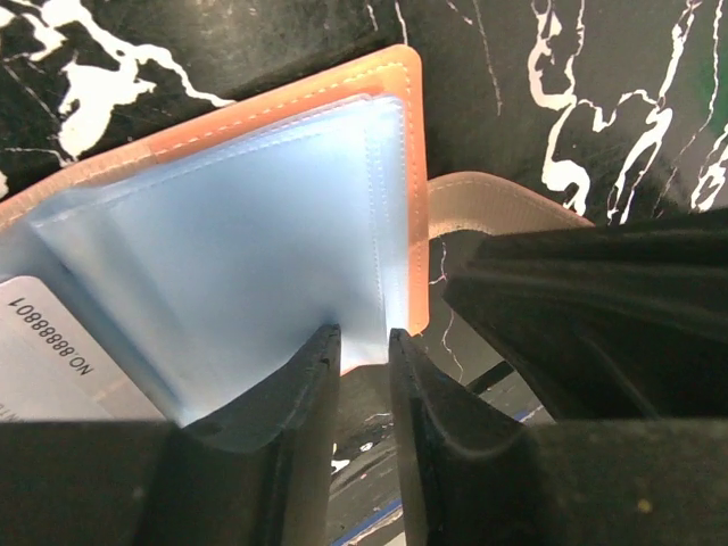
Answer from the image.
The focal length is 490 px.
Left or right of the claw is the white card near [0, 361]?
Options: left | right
left
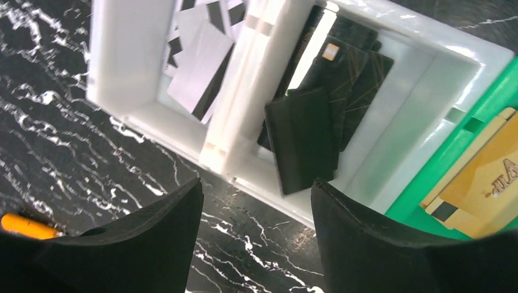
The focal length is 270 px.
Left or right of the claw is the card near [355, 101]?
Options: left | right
right
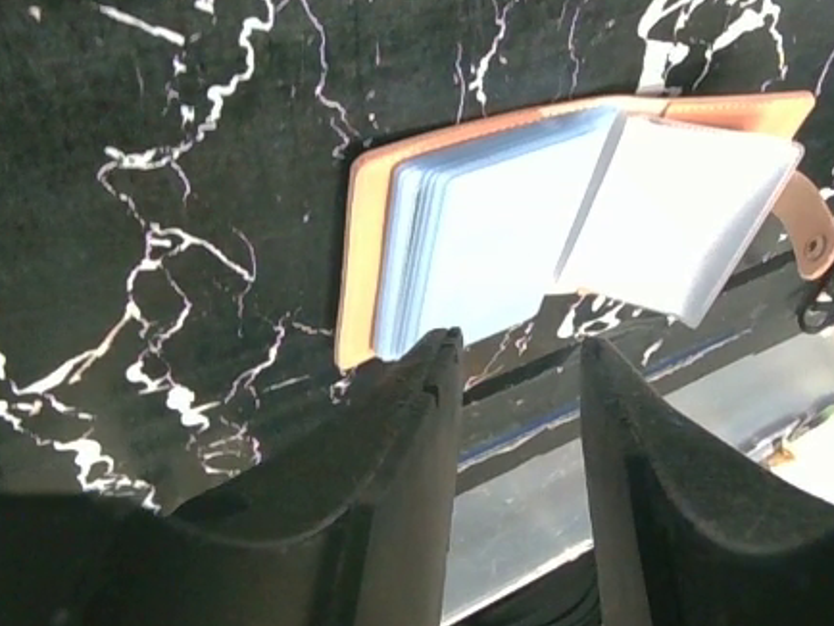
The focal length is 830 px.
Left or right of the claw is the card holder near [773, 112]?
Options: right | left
right
